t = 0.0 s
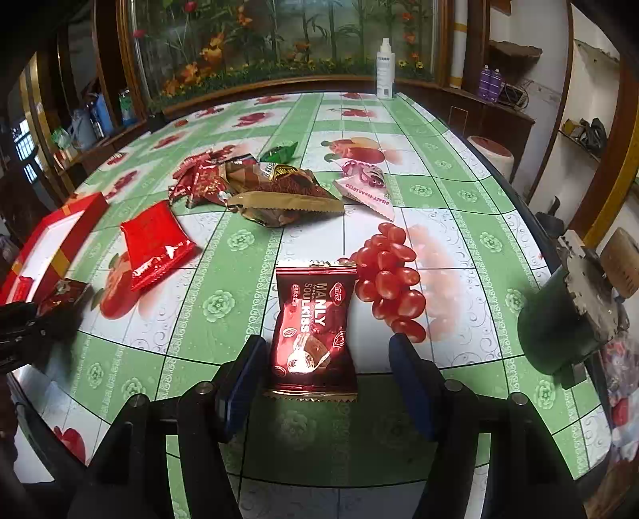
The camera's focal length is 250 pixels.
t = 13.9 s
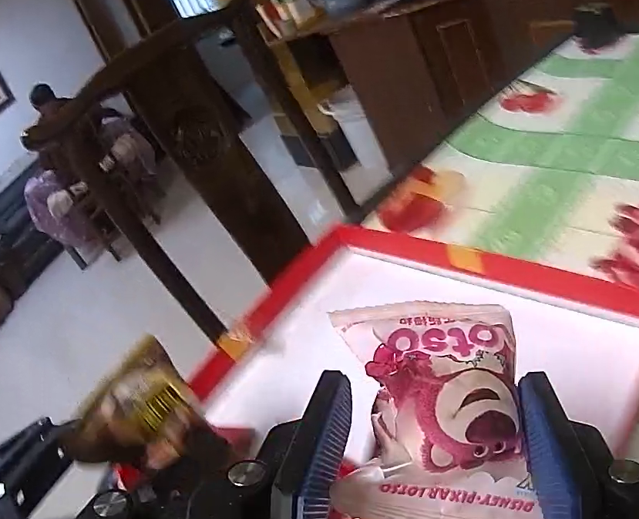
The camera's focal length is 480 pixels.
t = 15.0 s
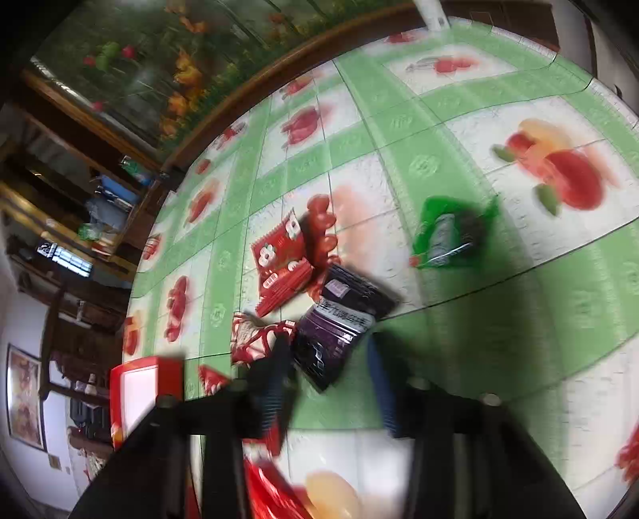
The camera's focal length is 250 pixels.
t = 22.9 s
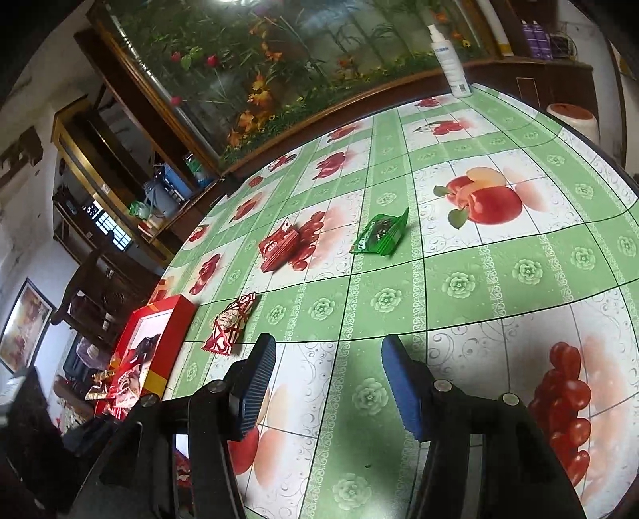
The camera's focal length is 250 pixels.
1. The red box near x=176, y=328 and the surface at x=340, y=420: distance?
255 millimetres
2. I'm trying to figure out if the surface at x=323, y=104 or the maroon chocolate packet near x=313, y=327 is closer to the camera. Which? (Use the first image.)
the maroon chocolate packet near x=313, y=327
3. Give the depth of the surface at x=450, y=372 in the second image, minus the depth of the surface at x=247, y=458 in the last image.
-25 millimetres
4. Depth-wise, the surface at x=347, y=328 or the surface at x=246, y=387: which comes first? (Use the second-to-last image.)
the surface at x=246, y=387
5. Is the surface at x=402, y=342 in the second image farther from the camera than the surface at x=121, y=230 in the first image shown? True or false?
false
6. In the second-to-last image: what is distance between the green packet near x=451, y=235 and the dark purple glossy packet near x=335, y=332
75 millimetres
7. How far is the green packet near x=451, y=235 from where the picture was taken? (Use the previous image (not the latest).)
108 millimetres
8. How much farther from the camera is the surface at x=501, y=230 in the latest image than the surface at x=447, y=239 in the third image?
35 millimetres
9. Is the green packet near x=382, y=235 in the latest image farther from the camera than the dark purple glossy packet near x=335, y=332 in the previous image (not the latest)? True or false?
true
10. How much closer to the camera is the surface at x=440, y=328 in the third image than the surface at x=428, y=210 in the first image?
84 millimetres
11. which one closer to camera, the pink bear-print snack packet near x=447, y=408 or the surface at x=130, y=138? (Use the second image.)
the pink bear-print snack packet near x=447, y=408
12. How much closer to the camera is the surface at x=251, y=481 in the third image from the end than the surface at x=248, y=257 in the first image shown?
90 millimetres
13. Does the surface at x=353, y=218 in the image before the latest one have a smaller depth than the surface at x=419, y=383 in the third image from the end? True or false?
false
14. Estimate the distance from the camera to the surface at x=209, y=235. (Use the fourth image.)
523 millimetres
